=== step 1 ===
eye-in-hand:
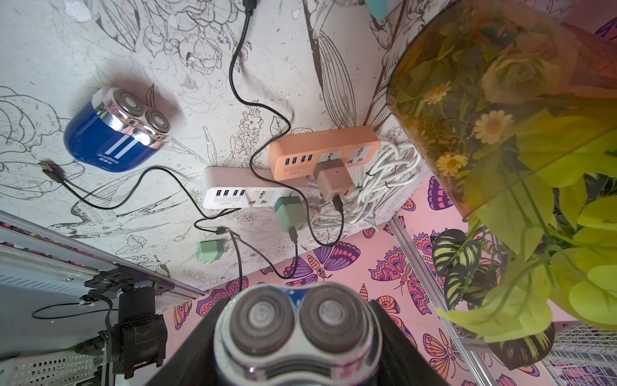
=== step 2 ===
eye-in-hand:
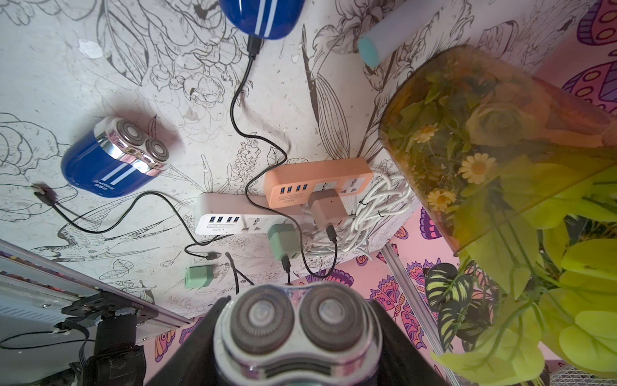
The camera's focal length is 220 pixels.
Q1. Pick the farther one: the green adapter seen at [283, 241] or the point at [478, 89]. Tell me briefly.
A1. The green adapter seen at [283, 241] sits farther back.

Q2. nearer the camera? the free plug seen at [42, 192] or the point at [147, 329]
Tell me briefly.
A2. The nearer one is the free plug seen at [42, 192].

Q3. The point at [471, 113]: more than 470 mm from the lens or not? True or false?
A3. False.

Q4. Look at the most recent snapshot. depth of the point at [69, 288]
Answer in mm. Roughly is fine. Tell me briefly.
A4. Roughly 331 mm.

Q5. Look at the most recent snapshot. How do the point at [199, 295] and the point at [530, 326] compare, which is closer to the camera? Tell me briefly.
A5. It's the point at [530, 326].

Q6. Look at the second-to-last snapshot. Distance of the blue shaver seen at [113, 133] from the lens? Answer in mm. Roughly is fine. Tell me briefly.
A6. I'd estimate 169 mm.

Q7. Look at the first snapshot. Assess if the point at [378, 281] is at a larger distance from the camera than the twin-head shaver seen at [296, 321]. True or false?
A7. True.

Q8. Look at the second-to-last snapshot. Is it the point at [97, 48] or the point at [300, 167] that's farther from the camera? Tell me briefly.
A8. It's the point at [300, 167].

